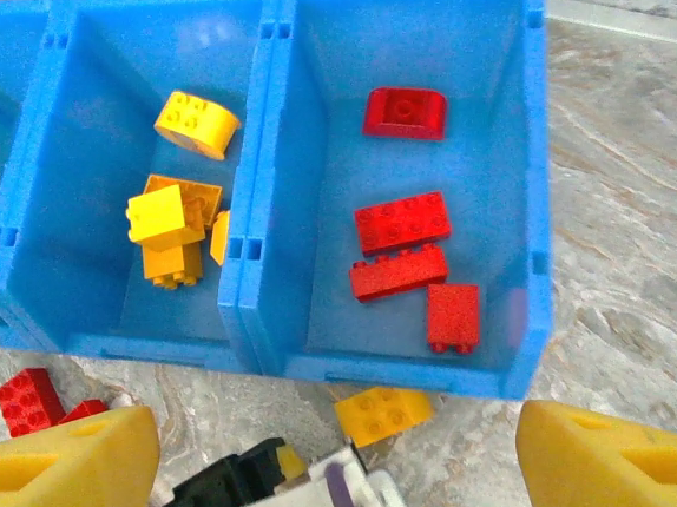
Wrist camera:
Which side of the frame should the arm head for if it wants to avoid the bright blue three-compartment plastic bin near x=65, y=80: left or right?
right
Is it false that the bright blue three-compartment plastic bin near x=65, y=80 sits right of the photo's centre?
yes
